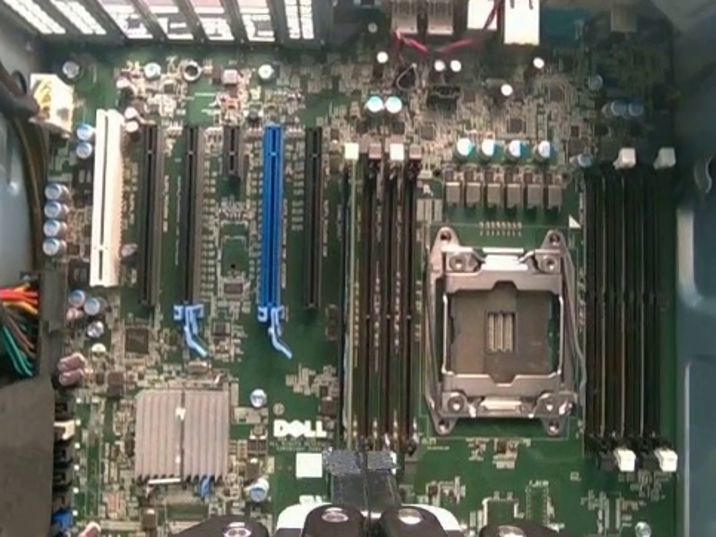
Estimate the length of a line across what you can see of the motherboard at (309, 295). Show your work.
Real size ≈ 30.7 cm
Opposite edges: (70, 301), (673, 288)
Apparent size = √((673 - 70)² + (301 - 288)²) = 603 px
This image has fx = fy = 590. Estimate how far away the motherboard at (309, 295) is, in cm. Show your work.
Depth = focal length × real size / apparent size = 590 × 30.7 / 603 = 30.0 cm
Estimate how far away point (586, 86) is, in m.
0.305
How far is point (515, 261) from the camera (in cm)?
29.5
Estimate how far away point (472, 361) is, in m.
0.294
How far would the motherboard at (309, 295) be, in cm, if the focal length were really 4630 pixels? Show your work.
Depth = focal length × real size / apparent size = 4630 × 30.7 / 603 = 235.7 cm
